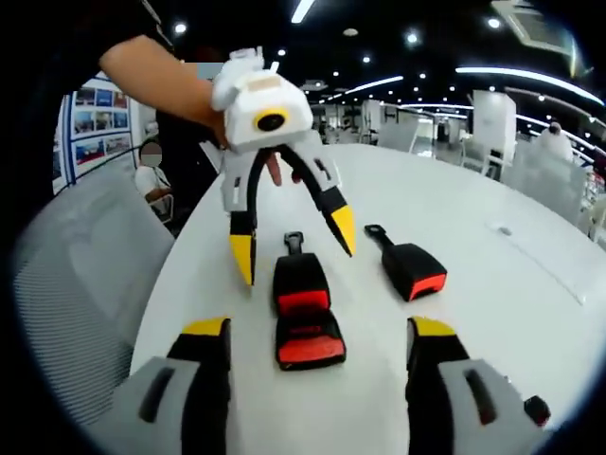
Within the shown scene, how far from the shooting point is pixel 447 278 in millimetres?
188

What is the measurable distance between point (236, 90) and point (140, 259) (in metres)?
0.271

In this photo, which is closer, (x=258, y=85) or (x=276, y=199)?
(x=258, y=85)

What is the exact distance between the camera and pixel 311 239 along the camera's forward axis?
0.946ft

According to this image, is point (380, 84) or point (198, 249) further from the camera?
point (380, 84)

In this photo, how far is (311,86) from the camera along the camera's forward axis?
494.2cm

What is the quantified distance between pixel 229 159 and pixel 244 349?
0.176 meters

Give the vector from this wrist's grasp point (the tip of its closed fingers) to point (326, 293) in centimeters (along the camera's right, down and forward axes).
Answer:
(0.9, -1.1, 3.2)

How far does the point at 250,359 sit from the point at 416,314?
0.152 metres

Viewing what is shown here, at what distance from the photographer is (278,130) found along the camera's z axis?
0.153 metres

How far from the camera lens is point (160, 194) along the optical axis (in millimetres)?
1252

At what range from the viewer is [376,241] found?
0.884 feet

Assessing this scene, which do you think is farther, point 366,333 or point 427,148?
point 427,148

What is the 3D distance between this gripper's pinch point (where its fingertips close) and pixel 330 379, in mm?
49

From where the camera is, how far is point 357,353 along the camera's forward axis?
0.133m

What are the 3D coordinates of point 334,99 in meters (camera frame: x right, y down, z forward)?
(0.765, -4.137, 5.219)

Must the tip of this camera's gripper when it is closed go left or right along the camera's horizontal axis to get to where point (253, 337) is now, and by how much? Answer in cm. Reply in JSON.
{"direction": "left", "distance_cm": 5.4}

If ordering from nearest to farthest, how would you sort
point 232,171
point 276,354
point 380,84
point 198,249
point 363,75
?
point 276,354 < point 232,171 < point 198,249 < point 363,75 < point 380,84

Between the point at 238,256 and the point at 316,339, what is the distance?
0.349ft

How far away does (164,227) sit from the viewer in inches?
11.89

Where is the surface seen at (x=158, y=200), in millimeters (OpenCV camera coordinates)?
(-1252, -254, 1280)

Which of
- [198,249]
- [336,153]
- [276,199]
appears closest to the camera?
[198,249]

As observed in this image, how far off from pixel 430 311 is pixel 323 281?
11.1 centimetres

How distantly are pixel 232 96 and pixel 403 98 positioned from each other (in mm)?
6695

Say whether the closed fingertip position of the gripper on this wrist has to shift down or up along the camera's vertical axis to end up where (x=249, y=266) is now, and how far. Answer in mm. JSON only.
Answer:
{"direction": "up", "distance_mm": 28}

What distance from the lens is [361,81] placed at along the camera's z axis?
15.052ft

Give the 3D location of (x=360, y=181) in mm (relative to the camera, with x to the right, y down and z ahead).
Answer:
(141, -141, 539)
